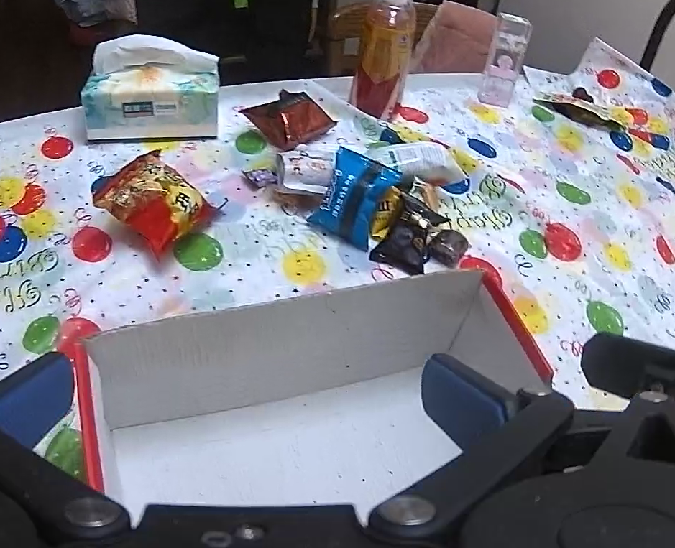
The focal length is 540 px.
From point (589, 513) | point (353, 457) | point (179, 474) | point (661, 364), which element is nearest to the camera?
point (589, 513)

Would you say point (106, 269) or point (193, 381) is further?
point (106, 269)

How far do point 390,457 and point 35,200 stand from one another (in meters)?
0.428

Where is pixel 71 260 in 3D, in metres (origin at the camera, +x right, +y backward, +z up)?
(-0.243, -0.449, 0.010)

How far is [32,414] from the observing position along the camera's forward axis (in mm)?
106

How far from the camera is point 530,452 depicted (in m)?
0.080

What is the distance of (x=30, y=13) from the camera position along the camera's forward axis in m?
2.559

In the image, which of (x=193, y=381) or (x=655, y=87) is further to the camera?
(x=655, y=87)

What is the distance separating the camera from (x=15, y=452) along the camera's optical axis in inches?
2.68

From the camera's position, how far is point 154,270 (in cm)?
46.1

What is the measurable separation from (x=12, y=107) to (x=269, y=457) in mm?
2108

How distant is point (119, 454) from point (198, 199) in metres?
0.249

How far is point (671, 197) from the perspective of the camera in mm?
690

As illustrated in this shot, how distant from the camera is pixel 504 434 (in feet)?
0.281

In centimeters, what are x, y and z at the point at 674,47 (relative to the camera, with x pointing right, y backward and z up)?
(73.6, -89.4, 44.6)

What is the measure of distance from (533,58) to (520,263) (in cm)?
98.1

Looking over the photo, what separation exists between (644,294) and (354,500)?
1.356ft

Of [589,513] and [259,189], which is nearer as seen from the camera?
[589,513]

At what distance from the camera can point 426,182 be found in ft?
1.894

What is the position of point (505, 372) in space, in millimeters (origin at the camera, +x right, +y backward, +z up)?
(120, -363, -70)

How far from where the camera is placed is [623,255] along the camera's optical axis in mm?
587

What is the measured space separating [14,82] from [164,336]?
230.4cm

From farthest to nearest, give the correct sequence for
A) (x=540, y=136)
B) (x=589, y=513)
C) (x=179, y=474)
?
(x=540, y=136) → (x=179, y=474) → (x=589, y=513)
